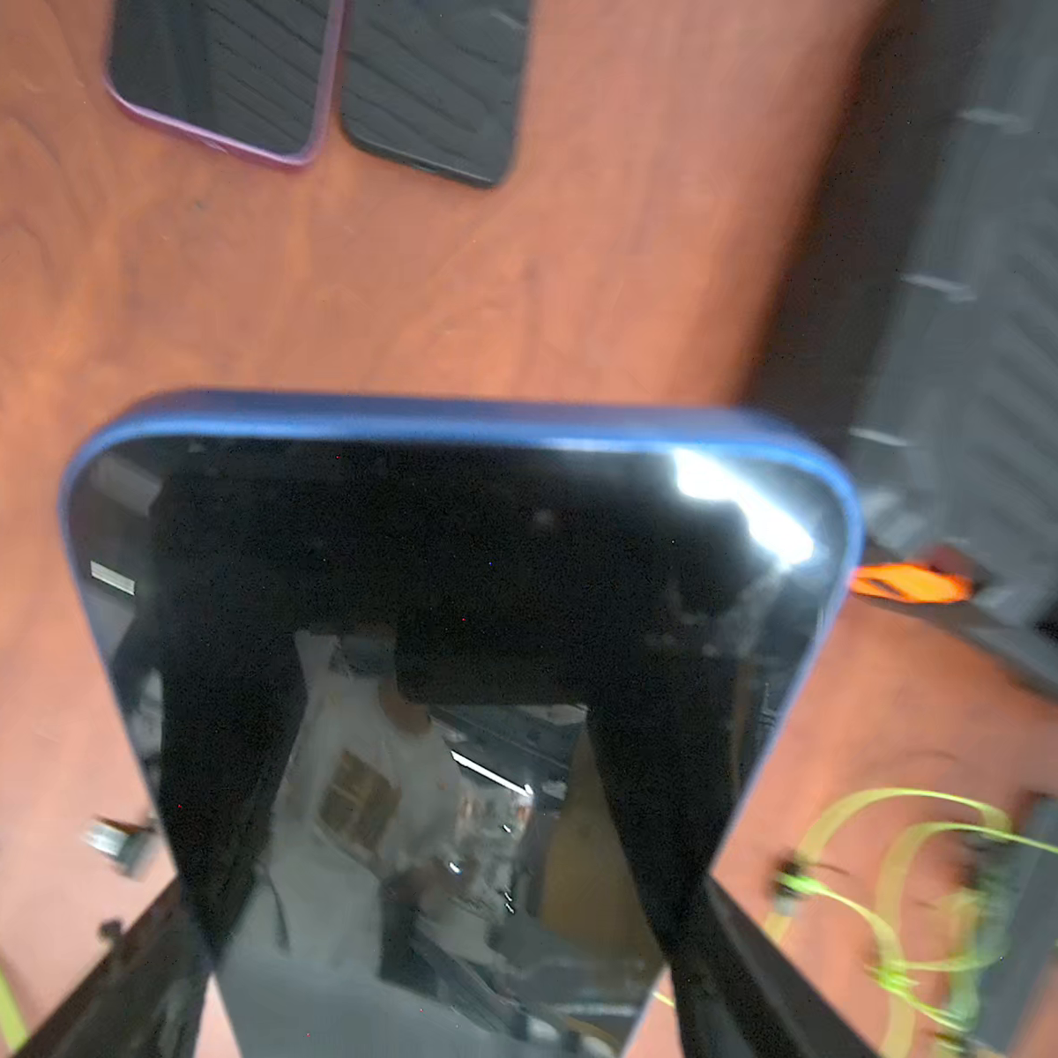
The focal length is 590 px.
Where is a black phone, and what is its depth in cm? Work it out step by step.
Pixel: (434, 56)
Opposite edges: (343, 80), (520, 94)
Span in pixels = √((520 - 343)² + (94 - 80)²) = 178 px
Real span ≈ 7.2 cm
Depth = focal length · real span / span in pixels = 590 · 7.2 / 178 = 23.9 cm
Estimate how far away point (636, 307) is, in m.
0.270
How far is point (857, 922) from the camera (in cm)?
33.8
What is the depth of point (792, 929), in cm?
32.2
